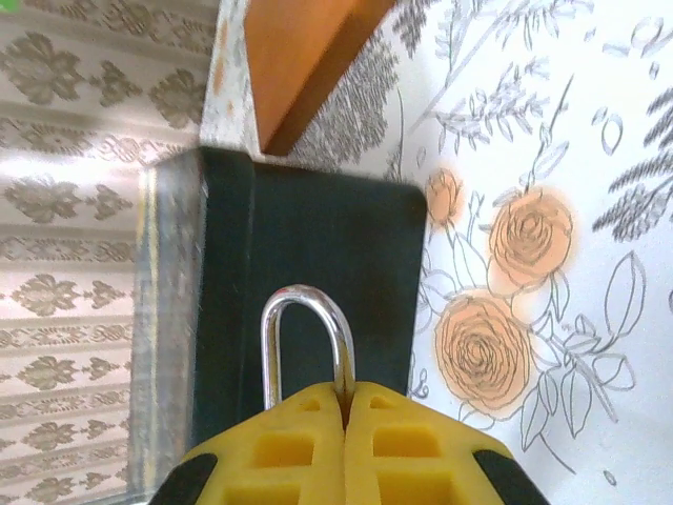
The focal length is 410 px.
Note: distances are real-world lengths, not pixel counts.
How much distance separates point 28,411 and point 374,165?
0.702 m

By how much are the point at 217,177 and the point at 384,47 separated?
0.115m

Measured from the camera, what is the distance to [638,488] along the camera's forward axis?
0.096 m

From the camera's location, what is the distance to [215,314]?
12.3 cm

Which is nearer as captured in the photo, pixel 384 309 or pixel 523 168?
pixel 523 168

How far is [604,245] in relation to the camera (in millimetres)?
104

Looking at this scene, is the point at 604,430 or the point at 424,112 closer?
the point at 604,430

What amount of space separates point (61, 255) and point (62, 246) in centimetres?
1.2

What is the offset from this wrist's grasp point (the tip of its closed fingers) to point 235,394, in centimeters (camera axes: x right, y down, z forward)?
(-3.5, 1.0, 3.9)

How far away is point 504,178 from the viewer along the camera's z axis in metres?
0.130

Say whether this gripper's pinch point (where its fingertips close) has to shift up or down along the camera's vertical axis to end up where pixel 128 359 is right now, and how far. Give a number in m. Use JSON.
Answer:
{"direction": "down", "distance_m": 0.132}

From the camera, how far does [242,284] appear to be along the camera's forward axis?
125mm

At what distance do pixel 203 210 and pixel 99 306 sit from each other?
54.9 centimetres

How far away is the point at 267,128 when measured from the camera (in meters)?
0.256

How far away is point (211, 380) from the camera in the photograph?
0.412 ft

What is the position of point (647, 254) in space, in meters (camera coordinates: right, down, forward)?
(0.073, 0.000, 0.096)

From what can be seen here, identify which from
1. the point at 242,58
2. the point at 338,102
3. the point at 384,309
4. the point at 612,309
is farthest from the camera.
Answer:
the point at 242,58

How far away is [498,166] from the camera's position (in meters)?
0.132

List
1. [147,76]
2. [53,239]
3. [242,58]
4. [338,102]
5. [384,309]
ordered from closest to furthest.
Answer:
[384,309] < [338,102] < [242,58] < [147,76] < [53,239]

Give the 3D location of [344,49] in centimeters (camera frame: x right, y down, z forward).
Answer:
(0.2, -9.9, 19.9)

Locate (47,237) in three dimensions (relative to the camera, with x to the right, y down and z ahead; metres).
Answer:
(-0.353, -0.018, 0.492)

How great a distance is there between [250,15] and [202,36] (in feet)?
0.657

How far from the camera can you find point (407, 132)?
6.71 inches

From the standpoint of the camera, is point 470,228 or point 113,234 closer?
point 470,228

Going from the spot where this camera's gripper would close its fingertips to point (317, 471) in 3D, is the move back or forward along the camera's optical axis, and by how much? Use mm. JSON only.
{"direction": "back", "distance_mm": 33}

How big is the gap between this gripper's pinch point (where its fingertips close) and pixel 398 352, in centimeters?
7.1

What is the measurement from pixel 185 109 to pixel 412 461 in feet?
1.670
